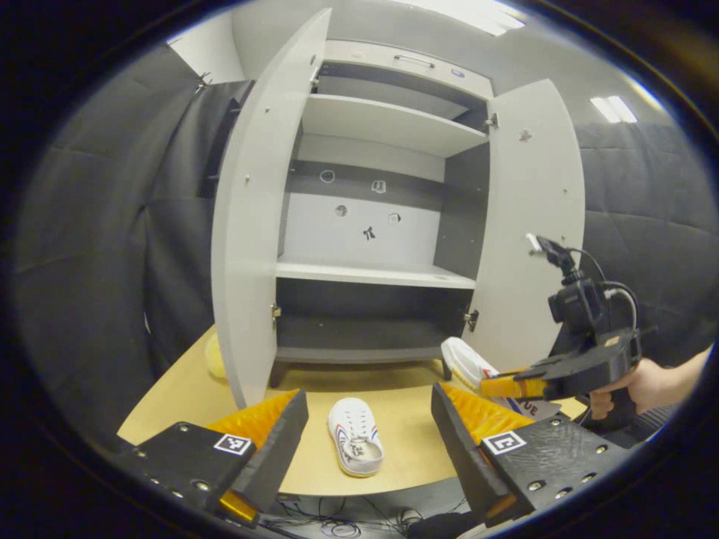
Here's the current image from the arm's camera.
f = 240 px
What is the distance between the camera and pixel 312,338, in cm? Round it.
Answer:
58 cm
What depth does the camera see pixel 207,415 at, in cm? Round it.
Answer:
33 cm
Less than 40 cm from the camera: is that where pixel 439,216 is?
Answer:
no
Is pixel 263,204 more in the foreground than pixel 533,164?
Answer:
yes
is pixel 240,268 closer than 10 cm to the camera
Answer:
no
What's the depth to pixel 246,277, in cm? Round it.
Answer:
27 cm
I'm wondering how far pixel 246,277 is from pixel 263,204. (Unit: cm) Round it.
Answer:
12 cm
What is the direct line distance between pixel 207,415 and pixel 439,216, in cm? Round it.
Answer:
90 cm
